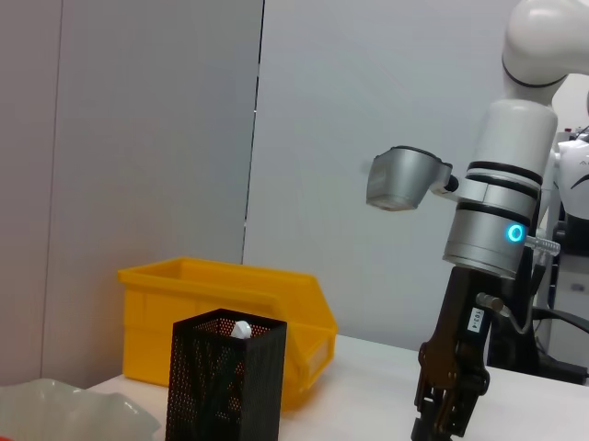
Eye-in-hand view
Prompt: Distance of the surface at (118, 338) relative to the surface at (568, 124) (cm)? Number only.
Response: 236.7

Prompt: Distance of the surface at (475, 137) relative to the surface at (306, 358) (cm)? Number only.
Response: 45.7

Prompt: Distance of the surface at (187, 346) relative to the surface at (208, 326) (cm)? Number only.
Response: 5.2

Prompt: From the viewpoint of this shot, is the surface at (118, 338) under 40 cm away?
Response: no

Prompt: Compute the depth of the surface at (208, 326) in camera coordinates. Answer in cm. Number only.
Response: 50.3

